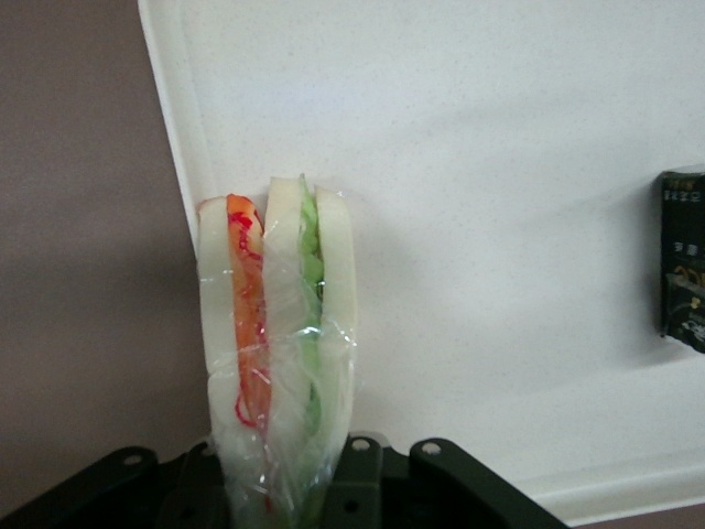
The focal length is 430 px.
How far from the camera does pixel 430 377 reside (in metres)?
0.185

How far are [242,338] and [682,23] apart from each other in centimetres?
20.2

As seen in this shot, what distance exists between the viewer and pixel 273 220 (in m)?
0.143

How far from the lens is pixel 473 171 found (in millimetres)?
172

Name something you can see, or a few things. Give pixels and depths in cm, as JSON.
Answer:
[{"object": "sandwich", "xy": [277, 353], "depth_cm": 12.2}]

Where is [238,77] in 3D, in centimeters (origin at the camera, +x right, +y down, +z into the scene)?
(-4.5, -7.3, 16.2)

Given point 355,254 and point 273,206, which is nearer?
point 273,206

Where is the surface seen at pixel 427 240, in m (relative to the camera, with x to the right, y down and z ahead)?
(0.030, -0.012, 0.175)

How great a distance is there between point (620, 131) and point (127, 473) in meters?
0.206

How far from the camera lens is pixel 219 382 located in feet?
0.383

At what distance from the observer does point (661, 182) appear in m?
0.176

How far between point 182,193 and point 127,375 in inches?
3.21

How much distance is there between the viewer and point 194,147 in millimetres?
165

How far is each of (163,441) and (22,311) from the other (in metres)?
0.079

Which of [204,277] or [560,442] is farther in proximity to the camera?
[560,442]

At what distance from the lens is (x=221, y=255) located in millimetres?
133

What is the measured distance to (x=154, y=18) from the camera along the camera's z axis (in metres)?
0.157
